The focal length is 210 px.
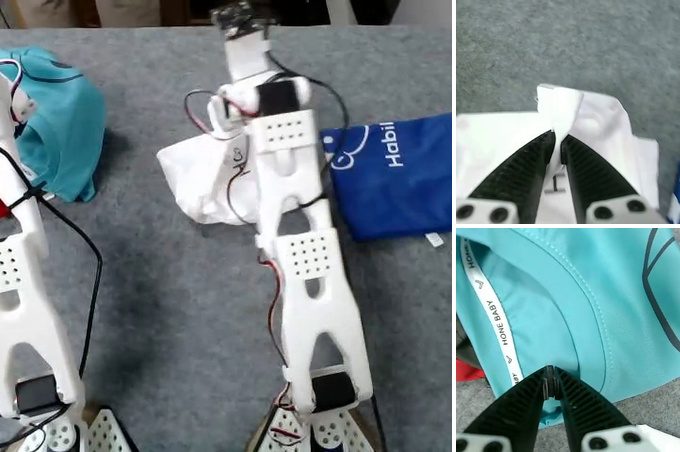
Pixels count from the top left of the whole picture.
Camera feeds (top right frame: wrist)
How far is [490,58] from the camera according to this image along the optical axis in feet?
0.671

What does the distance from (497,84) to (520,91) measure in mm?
23

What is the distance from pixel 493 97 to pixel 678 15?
0.656 ft

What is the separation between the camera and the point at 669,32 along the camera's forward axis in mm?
210

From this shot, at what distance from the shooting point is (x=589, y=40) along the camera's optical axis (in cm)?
20.7

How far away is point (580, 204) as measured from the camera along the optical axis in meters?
0.083

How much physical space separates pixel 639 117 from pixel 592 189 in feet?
0.437

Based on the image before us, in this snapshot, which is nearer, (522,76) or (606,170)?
(606,170)

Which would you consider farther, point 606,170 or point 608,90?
point 608,90

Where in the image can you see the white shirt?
(583, 117)

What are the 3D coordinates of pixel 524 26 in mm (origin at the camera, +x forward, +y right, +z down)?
(206, -42, -83)

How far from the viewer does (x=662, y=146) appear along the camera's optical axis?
0.204m

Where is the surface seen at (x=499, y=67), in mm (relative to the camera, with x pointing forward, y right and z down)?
(205, -66, -43)

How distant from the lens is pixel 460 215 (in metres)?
0.073

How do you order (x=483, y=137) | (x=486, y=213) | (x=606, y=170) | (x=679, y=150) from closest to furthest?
(x=486, y=213), (x=606, y=170), (x=483, y=137), (x=679, y=150)

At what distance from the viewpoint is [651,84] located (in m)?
0.207

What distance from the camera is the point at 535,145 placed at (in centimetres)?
11.6

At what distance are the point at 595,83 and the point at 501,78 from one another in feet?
0.297
